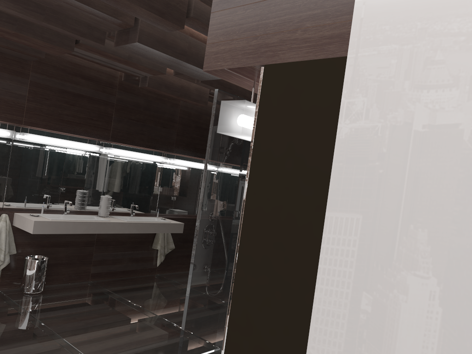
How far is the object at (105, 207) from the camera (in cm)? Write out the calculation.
Edge pixels: (106, 195), (103, 217)
Actual span ~ 27.0 cm
Span in the image = sqrt((106 - 103)**2 + (217 - 195)**2) = 22 px
Focal length ~ 410 px
Distance = focal length * actual span / span in the image = 410 * 27.0 / 22 = 503.2 cm
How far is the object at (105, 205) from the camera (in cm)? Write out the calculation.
Edge pixels: (106, 195), (103, 217)
Actual span ~ 27.0 cm
Span in the image = sqrt((106 - 103)**2 + (217 - 195)**2) = 22 px
Distance = focal length * actual span / span in the image = 410 * 27.0 / 22 = 503.2 cm
